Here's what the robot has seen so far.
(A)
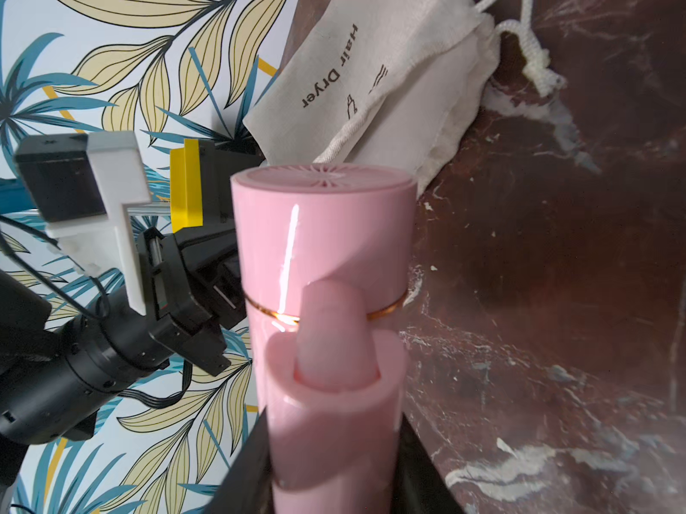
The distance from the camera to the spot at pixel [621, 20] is 113 millimetres.
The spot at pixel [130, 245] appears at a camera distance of 150 millimetres.
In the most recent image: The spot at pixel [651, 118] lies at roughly 108 millimetres from the camera.
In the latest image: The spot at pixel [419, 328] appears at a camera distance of 219 millimetres.
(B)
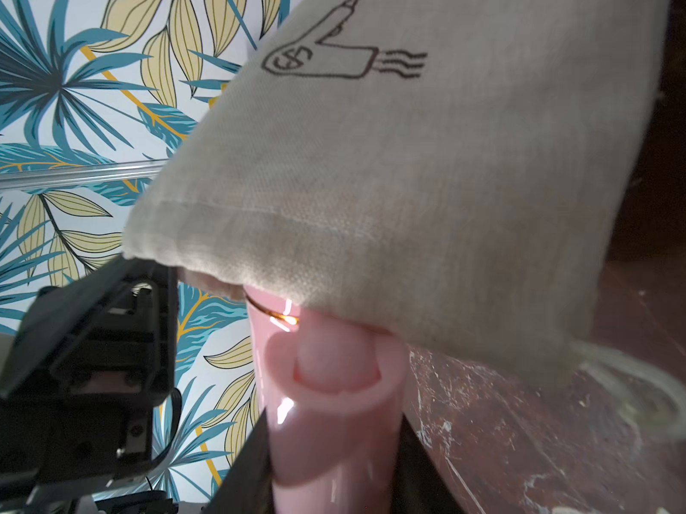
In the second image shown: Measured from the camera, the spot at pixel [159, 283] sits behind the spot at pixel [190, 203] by 34 millimetres.
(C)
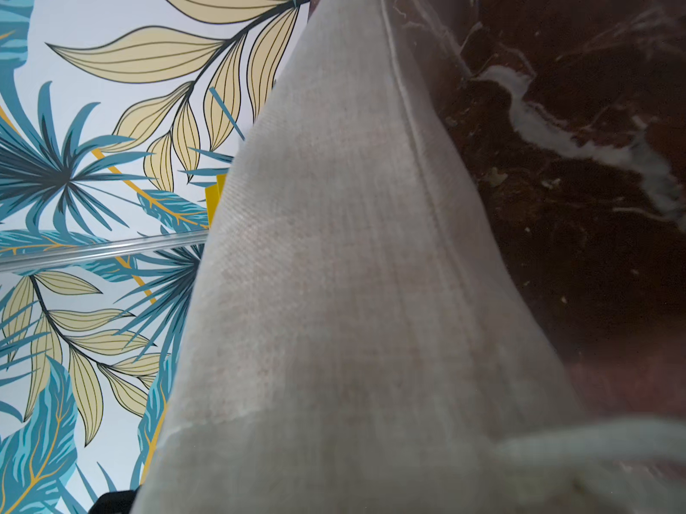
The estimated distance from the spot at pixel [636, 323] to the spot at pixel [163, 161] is 731 millimetres.
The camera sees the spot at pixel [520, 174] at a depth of 144 millimetres.
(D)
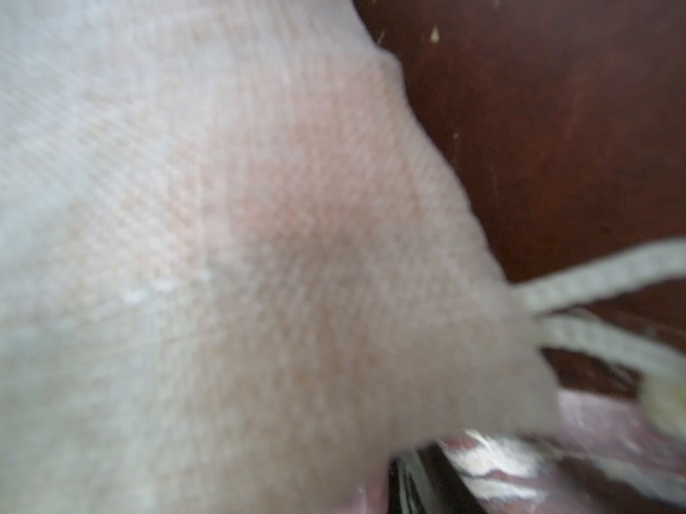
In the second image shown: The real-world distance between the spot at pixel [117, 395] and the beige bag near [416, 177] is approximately 163 millimetres.
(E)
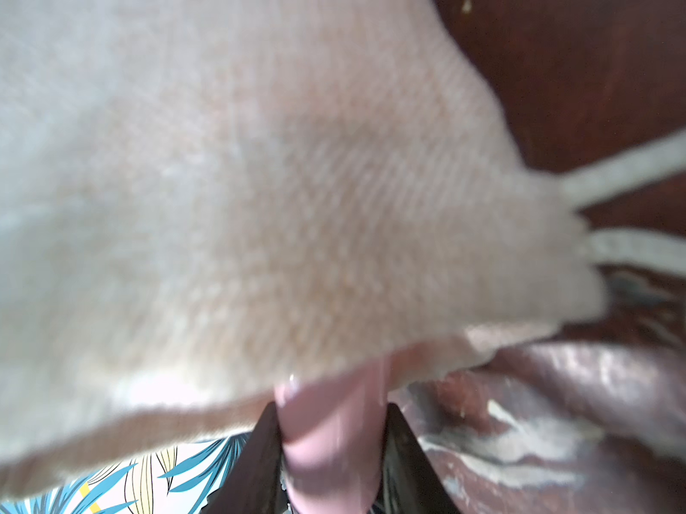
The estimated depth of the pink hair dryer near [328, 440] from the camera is 75 millimetres.
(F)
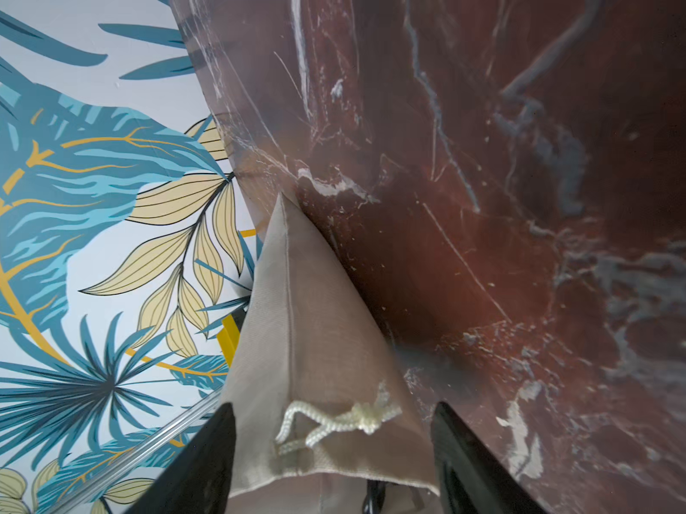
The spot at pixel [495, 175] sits 100 millimetres from the camera.
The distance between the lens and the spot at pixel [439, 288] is 159 millimetres.
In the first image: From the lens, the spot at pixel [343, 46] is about 284 millimetres away.
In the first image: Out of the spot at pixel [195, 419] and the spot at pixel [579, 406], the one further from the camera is the spot at pixel [195, 419].
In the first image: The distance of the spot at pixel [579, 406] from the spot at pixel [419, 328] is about 99 millimetres.
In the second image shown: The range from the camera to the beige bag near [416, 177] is 75 millimetres.
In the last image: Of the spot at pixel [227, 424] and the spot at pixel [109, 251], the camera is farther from the spot at pixel [109, 251].
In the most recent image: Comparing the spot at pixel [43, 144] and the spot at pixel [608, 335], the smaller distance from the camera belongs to the spot at pixel [608, 335].
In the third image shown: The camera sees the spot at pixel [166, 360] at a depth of 799 millimetres.
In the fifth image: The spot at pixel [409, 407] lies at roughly 140 millimetres from the camera.
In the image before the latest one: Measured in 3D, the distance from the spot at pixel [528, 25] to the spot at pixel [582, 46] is 12 millimetres.
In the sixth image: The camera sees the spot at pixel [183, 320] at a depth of 705 millimetres.
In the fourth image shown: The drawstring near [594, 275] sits 59 millimetres from the camera.
